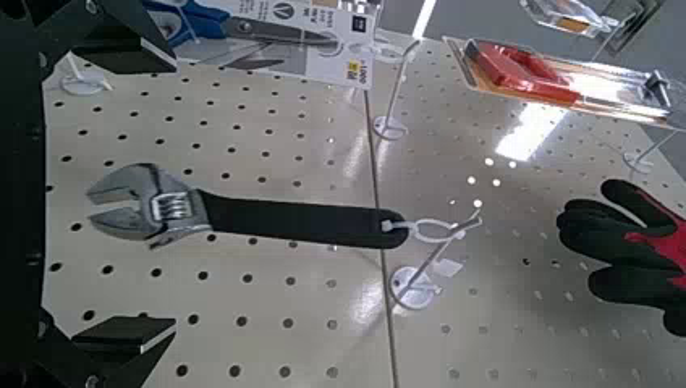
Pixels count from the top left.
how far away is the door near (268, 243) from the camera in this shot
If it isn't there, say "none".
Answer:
none
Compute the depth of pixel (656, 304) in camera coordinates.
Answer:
From where the picture was taken, pixel (656, 304) is about 20.6 cm away.
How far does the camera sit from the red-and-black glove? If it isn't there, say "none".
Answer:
The camera's distance to the red-and-black glove comes out to 21.0 cm.
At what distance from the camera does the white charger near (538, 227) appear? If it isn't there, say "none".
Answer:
none
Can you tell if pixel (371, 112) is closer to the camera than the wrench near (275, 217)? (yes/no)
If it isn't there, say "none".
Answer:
No.
